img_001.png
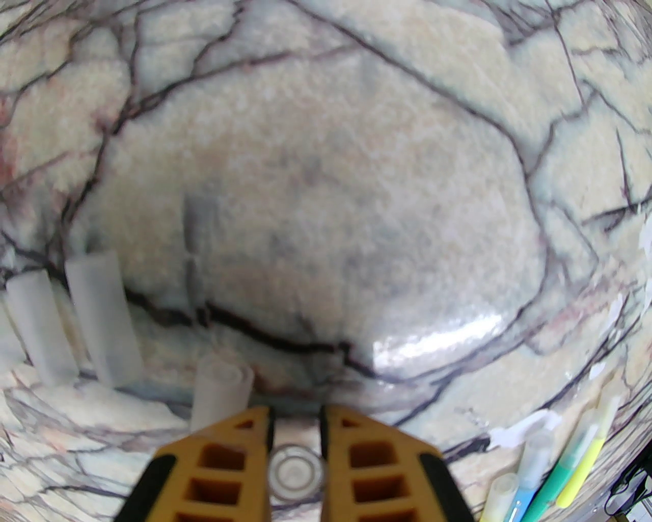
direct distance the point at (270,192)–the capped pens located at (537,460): 162 mm
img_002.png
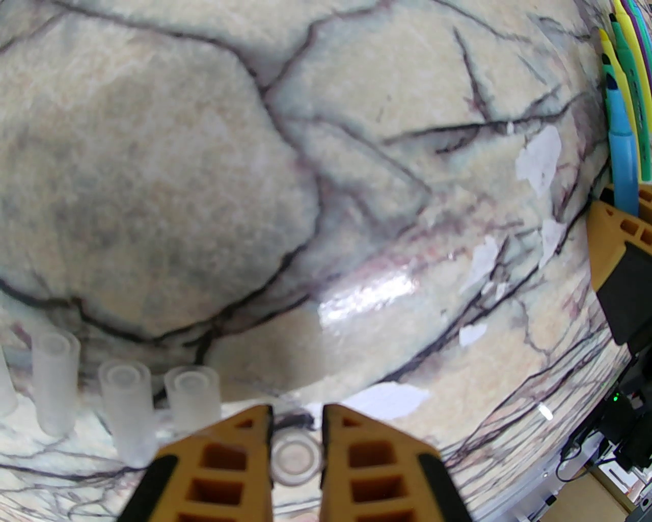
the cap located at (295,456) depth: 65 mm
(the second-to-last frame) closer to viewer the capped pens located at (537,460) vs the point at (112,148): The point at (112,148)
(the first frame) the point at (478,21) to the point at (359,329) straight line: 97 mm
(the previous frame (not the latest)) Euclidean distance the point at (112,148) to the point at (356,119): 63 mm
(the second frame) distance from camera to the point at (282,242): 87 mm
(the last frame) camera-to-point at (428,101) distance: 84 mm
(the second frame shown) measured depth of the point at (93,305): 79 mm
